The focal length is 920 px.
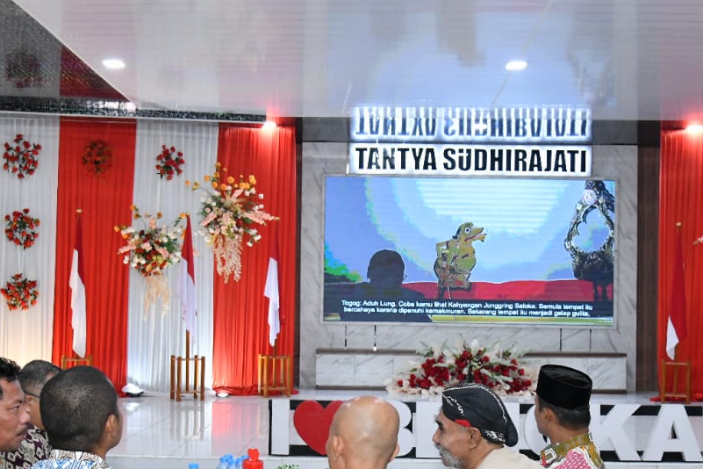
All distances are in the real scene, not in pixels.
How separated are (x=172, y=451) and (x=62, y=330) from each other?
4838mm

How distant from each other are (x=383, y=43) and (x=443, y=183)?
14.6ft

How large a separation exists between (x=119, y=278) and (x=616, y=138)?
6484 mm

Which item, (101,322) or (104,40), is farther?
(101,322)

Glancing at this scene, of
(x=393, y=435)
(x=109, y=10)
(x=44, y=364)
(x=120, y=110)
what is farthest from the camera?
(x=120, y=110)

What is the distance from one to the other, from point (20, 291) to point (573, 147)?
23.7ft

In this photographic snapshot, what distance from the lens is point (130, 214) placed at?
37.2 feet

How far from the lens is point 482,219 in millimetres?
12174

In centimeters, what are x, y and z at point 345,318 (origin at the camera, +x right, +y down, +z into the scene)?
(-8, 110, 1196)

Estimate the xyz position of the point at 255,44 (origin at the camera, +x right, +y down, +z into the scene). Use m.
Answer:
(-0.83, -1.64, 8.03)

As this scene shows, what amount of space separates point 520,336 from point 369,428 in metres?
10.0

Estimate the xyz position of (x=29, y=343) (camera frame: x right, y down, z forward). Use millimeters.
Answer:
(-3953, 1340, 11116)

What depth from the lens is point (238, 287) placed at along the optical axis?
11.3m

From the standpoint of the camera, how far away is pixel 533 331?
11.9m

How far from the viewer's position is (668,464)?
6377 millimetres

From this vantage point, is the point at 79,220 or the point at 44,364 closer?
the point at 44,364

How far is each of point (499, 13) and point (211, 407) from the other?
5.17 metres

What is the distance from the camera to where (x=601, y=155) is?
12202 millimetres

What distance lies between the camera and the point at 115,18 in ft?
24.4

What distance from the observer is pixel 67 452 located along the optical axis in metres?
2.23

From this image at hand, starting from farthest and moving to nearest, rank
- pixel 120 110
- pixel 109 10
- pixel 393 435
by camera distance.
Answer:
pixel 120 110, pixel 109 10, pixel 393 435

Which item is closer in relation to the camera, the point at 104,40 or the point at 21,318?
the point at 104,40

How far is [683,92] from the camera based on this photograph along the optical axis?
9574mm
